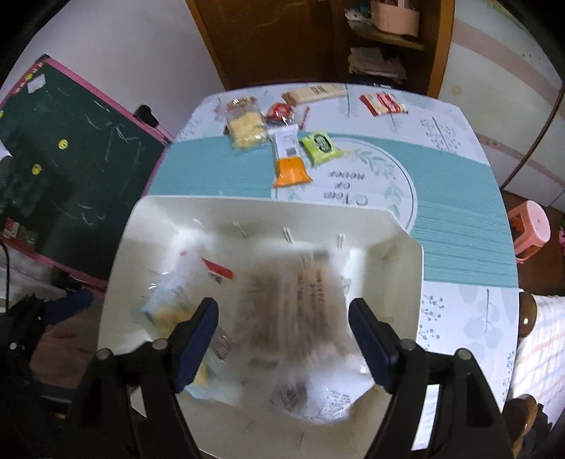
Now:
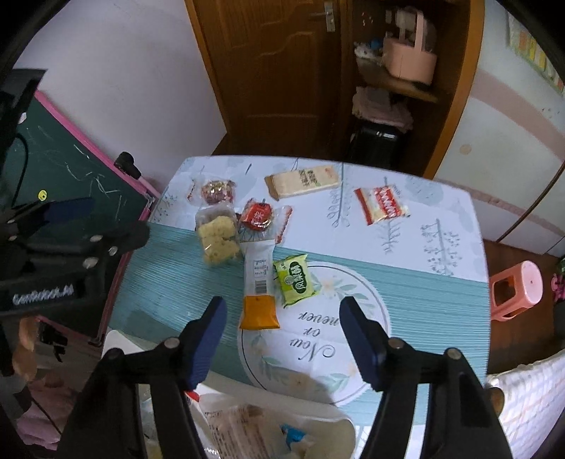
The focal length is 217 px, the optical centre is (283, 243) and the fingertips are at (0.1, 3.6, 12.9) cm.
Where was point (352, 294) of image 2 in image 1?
[372, 158]
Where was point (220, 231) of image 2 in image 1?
[249, 121]
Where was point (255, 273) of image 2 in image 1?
[285, 143]
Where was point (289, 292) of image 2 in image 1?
[317, 152]
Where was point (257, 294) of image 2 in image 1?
[289, 156]
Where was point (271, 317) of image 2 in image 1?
[304, 174]
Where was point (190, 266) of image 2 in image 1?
[221, 157]
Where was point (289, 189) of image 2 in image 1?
[304, 96]
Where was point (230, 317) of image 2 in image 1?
[263, 185]
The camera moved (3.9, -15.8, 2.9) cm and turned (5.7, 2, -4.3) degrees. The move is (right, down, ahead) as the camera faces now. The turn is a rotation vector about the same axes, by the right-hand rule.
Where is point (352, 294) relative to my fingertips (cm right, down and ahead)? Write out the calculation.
Match in image 1: (372, 158)
Lens distortion: too large to triangulate
Depth by eye ≈ 27.3 cm
Right of the camera ≈ 9.3 cm
Down from the camera ≈ 6.9 cm
From the fingertips = (right, down, depth) − fingertips = (9.3, 6.9, 27.3) − (0.1, 3.6, 12.9) = (9.2, 3.3, 14.4) cm
Between the fingers? no
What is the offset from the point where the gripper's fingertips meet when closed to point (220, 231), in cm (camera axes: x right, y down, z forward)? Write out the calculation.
Match in image 1: (249, 121)
Lens distortion: too large to triangulate
Depth by eye ≈ 30.5 cm
Right of the camera ≈ -9.1 cm
Down from the camera ≈ -1.8 cm
From the fingertips = (right, down, depth) − fingertips = (-9.1, -1.8, 30.5) − (0.1, 3.6, 12.9) = (-9.2, -5.4, 17.6) cm
Between the fingers? no
